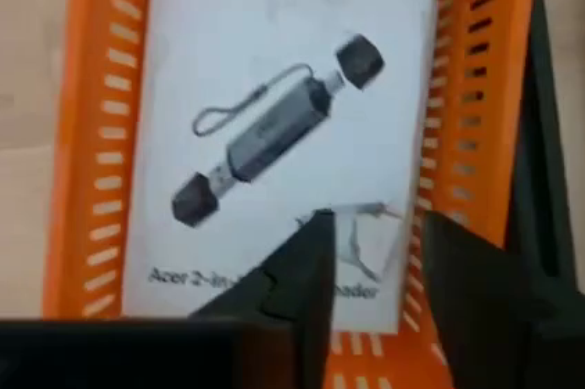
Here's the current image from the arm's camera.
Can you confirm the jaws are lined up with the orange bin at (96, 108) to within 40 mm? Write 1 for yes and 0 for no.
0
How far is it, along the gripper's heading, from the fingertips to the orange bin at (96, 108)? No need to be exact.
About 0.02 m
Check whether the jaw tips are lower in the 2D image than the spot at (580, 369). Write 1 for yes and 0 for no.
0
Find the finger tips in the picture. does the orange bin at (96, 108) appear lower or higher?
Higher
